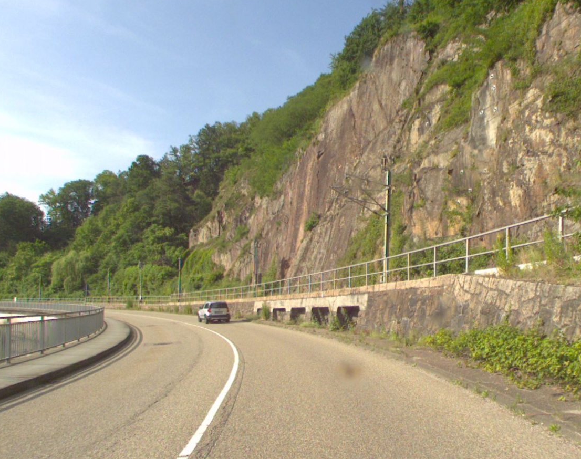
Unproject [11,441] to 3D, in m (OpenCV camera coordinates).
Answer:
(-3.52, 2.67, 6.54)

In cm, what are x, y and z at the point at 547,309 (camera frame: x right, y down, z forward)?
(486, 147, 909)

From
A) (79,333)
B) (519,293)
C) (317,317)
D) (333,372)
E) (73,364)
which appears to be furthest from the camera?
(317,317)

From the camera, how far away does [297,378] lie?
34.8ft

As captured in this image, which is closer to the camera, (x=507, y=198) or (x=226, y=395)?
(x=226, y=395)

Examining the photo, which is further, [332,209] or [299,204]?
[299,204]

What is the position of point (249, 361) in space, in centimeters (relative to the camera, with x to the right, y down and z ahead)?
(-112, 370, 1425)

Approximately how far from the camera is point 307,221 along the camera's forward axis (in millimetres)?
58820

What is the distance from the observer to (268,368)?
495 inches

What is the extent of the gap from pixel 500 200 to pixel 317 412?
1933cm

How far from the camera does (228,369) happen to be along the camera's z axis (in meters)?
12.8

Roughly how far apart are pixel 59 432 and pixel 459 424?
17.4 ft

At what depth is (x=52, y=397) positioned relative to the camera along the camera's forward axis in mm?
9958

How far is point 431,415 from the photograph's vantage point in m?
6.60

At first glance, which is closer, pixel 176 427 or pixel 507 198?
pixel 176 427

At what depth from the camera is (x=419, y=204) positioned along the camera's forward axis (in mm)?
32412

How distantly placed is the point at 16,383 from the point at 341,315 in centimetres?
1634

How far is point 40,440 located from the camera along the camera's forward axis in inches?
255

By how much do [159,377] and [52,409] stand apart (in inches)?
135

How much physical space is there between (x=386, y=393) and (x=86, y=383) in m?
7.07

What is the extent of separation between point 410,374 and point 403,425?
14.9 ft

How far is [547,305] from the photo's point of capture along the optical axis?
29.9 feet

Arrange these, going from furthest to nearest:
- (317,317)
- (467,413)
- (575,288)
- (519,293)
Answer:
(317,317)
(519,293)
(575,288)
(467,413)
